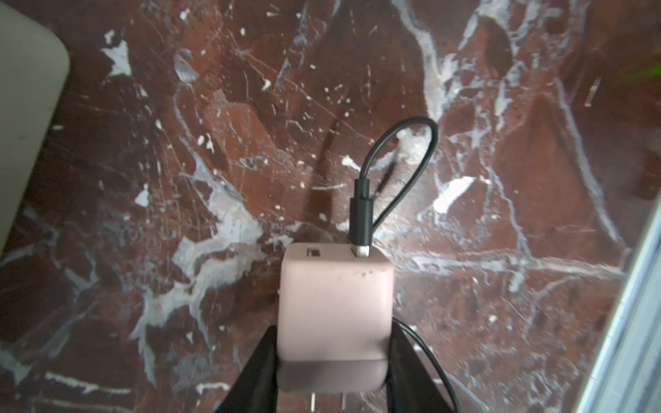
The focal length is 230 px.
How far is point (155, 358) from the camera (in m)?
0.103
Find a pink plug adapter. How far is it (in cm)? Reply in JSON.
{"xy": [336, 287], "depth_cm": 7.9}
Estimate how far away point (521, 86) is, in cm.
12.6
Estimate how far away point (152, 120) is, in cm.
9.3
